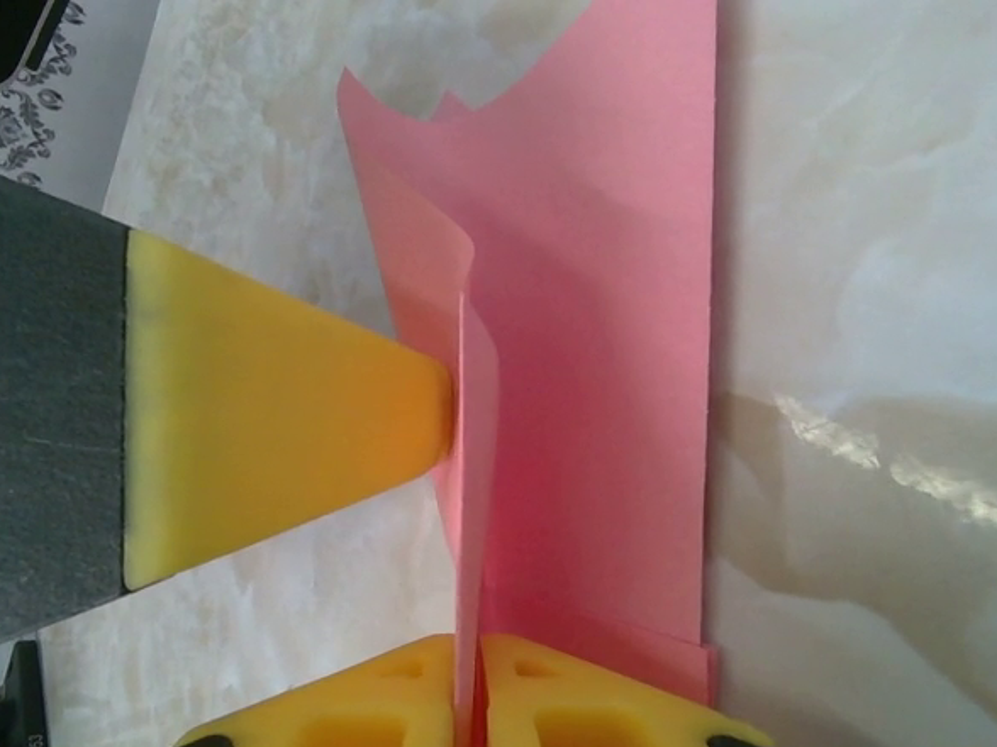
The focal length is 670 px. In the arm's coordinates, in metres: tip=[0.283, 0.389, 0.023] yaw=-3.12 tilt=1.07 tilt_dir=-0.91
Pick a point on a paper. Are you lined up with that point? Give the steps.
Paper: at (606, 339)
Spot straight below the gripper: (474, 665)
Gap right in the picture ≈ 0.021 m
Gap up in the picture ≈ 0.045 m
Picture right, in the arm's axes = (cos(yaw), sin(yaw)) = (cos(-3.12), sin(-3.12)) = (-1.000, -0.022)
Picture up, in the arm's axes = (-sin(yaw), cos(yaw)) = (0.022, -1.000)
Move = gap right * picture right + gap up * picture up = 0.021 * (-1.000, -0.022) + 0.045 * (0.022, -1.000) = (-0.020, -0.045) m
Target = tip + move = (0.283, 0.389) + (-0.020, -0.045) = (0.263, 0.344) m
Length of the move = sqrt((-0.020)^2 + (-0.045)^2) = 0.049 m
Lined up (within 0.02 m)? 0.049 >= 0.02, so no
